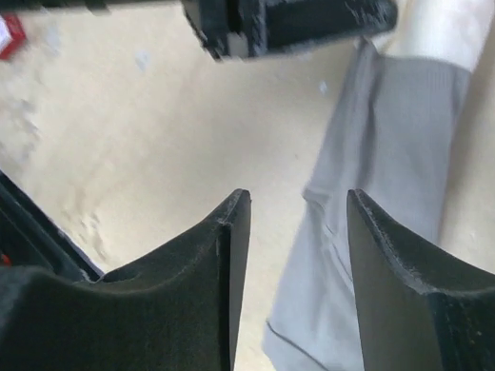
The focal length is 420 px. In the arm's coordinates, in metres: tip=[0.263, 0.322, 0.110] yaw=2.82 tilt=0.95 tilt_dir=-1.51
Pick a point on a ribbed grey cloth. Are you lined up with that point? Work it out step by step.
Ribbed grey cloth: pixel (383, 157)
Going straight down, the gripper lands at: (374, 176)
Gap right in the image ≈ 0.005 m
Gap up in the image ≈ 0.010 m
Image right, in the arm's axes = (cos(yaw), sin(yaw)) = (cos(2.82), sin(2.82)) = (-0.949, 0.316)
Image up, in the arm's axes = (-sin(yaw), cos(yaw)) = (-0.316, -0.949)
Move = gap right * image right + gap up * image up = 0.005 * (-0.949, 0.316) + 0.010 * (-0.316, -0.949) = (-0.008, -0.008) m
Goal = tip + move = (0.263, 0.322) + (-0.008, -0.008) = (0.255, 0.314) m
Length of the move = sqrt((-0.008)^2 + (-0.008)^2) = 0.011 m
Lined up (within 0.02 m)? 0.011 < 0.02, so yes
